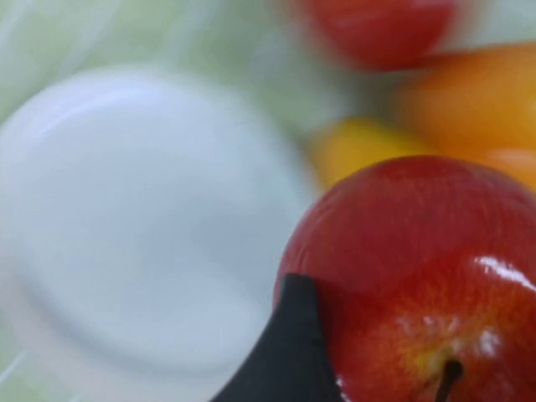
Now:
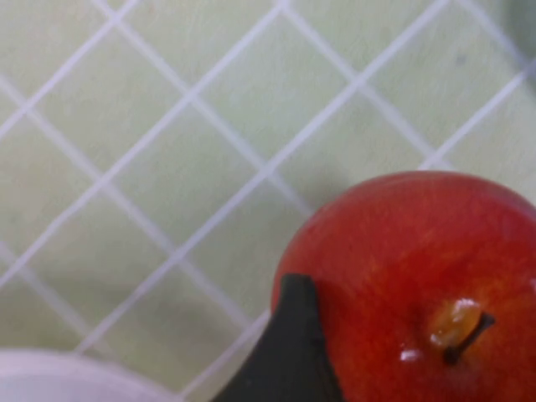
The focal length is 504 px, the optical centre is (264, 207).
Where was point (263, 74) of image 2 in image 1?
out of view
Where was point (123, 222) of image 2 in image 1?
out of view
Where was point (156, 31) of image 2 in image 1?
out of view
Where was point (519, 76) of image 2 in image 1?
out of view
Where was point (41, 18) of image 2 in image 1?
out of view
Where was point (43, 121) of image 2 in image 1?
out of view
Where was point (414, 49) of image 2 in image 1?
out of view
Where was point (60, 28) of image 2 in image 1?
out of view
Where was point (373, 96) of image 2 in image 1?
out of view
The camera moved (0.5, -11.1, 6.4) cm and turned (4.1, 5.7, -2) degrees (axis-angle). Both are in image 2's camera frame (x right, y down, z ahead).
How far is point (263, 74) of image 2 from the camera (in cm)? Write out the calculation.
Match in image 1: out of view, so can't triangulate
Depth by eye ≈ 20.4 cm
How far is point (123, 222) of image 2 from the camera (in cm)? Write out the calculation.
Match in image 1: out of view, so can't triangulate
Depth by eye ≈ 21.1 cm
